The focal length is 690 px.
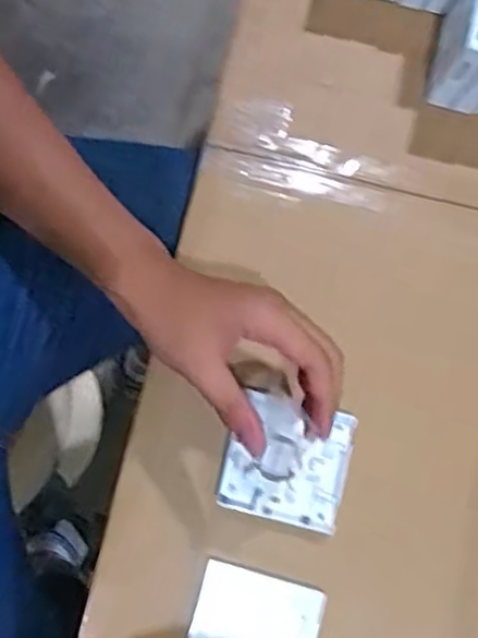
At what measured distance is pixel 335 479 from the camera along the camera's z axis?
0.517 m

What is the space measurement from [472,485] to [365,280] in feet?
0.605

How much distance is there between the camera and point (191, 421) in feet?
1.673

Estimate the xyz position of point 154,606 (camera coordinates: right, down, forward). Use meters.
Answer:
(-0.062, 0.207, 0.496)

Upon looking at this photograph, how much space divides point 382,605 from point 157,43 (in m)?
1.136

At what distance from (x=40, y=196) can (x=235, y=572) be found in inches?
11.67

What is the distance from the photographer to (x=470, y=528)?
56.1 cm

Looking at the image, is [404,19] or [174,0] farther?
[174,0]

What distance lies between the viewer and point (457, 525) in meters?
0.563

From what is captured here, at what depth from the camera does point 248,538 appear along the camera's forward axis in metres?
0.531

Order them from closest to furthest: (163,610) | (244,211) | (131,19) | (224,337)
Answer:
(224,337) → (163,610) → (244,211) → (131,19)

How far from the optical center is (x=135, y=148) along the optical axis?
2.022 feet

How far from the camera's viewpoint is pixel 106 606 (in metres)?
0.490

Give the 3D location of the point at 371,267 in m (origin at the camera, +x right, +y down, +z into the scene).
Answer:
(0.108, -0.042, 0.573)

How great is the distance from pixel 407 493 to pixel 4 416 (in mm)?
325

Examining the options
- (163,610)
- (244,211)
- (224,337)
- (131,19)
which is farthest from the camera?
(131,19)

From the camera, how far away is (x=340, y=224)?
0.570 metres

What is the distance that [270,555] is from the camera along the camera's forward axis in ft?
1.764

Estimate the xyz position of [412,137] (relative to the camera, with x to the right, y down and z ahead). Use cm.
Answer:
(14.3, -15.1, 58.5)

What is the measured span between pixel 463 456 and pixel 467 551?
0.239 ft

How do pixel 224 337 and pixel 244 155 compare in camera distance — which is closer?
pixel 224 337

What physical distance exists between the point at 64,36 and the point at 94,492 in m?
0.875

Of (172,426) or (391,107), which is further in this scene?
(391,107)
